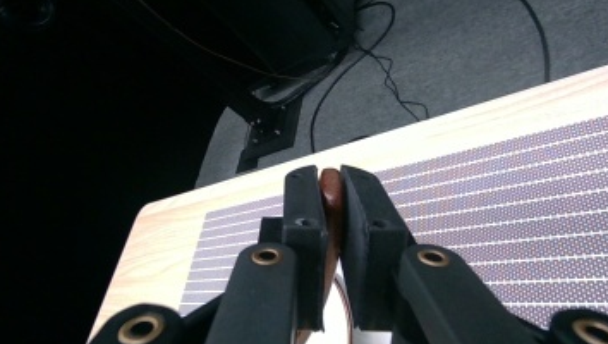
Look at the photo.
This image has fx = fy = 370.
What's the distance to the surface at (313,147) from the camera position? Tell me briefly.
Answer: 1.42 m or so.
What's the 3D distance the surface at (564,109) to the surface at (428,179)? Tell me briefly.
Answer: ~0.10 m
What's the distance from my viewpoint to the surface at (356,9)? Answer in a sentence.
Answer: I'd say 1.69 m.
Tell me if the surface at (310,250) is farther away than the surface at (564,109).
Answer: nope
Which is closer to the camera if you compare the surface at (428,179) and the surface at (201,117)? Tell me briefly.
Answer: Should be the surface at (428,179).
Distance from the surface at (291,140) to the surface at (201,117)? Tell me briefly.
Answer: Somewhere around 0.38 m.
Guess how far the surface at (291,140) is from the lens. Tell me briefly.
Answer: About 1.50 m.
